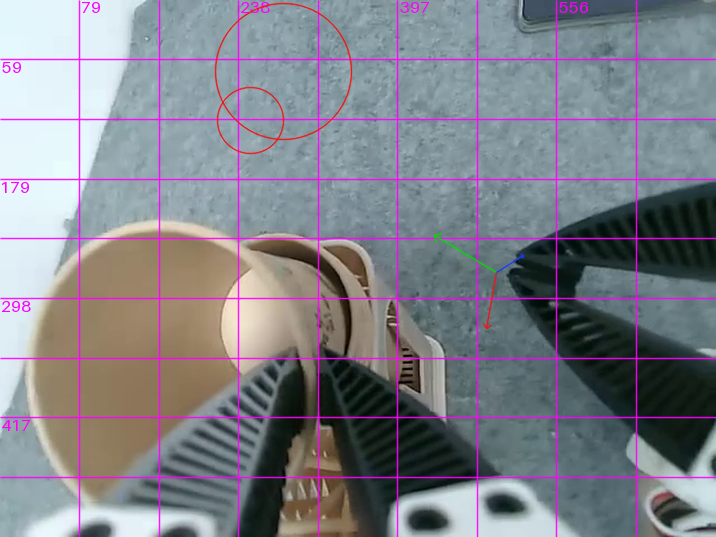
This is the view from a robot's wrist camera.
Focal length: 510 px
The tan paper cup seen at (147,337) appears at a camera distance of 16 cm.
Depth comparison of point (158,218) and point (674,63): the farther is point (158,218).
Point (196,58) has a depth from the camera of 42 cm.
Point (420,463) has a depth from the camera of 9 cm.
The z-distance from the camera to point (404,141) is 36 cm.
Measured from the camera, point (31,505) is 35 cm away.
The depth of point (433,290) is 32 cm.
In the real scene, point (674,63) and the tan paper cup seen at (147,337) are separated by 35 cm, point to point.
